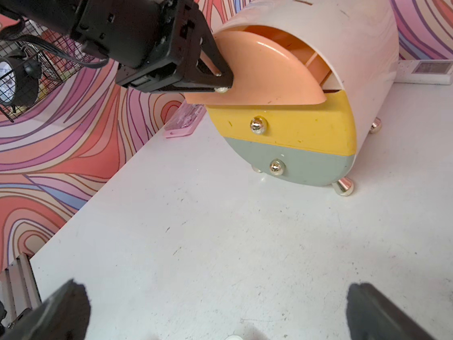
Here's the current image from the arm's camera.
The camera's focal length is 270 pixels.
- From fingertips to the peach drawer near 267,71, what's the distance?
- The gap is 22.6 centimetres.
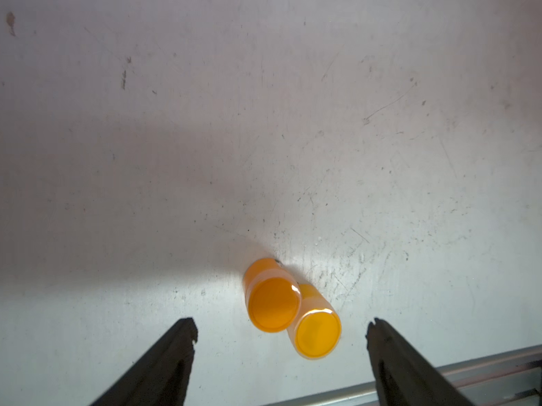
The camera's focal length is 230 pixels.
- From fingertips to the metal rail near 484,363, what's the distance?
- The gap is 25.7 centimetres.
